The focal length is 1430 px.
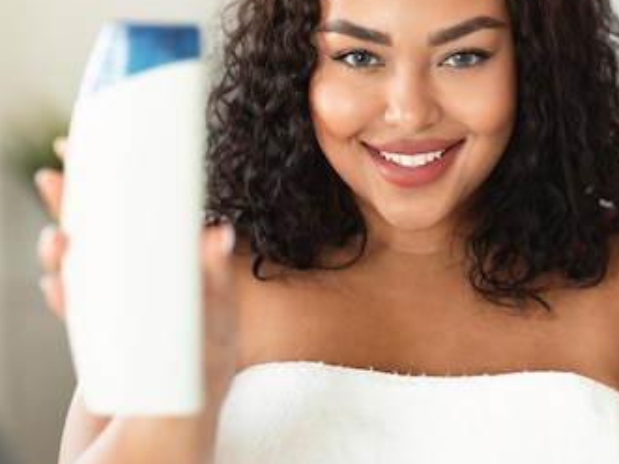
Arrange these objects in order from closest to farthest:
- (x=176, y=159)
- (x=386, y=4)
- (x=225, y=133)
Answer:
1. (x=176, y=159)
2. (x=386, y=4)
3. (x=225, y=133)

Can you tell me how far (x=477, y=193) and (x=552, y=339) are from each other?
11 cm

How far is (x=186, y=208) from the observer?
1.94ft

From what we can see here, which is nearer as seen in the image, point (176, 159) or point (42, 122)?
point (176, 159)

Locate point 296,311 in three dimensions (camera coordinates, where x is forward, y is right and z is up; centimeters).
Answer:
(91, -1, -5)

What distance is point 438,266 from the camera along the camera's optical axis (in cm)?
94

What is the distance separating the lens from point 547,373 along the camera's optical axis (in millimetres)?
868

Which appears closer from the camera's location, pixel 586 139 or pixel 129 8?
pixel 586 139

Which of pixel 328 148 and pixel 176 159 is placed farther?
pixel 328 148

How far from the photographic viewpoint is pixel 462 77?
2.74ft

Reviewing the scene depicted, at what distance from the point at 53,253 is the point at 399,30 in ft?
0.92

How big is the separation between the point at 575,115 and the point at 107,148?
0.42m

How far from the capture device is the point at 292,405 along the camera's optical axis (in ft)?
2.78

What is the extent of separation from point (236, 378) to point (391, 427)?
0.10 m

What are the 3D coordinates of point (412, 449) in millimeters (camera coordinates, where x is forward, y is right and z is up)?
(851, 61, -129)

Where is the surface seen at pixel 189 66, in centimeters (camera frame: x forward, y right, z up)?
(58, -5, 7)

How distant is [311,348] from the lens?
893 millimetres

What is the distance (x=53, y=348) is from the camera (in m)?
2.41

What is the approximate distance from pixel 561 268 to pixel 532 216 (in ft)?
0.13

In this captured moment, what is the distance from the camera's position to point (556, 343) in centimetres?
91

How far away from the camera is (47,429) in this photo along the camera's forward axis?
96.7 inches

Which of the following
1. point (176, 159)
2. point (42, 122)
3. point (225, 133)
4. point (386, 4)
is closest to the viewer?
point (176, 159)

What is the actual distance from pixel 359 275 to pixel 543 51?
19 cm
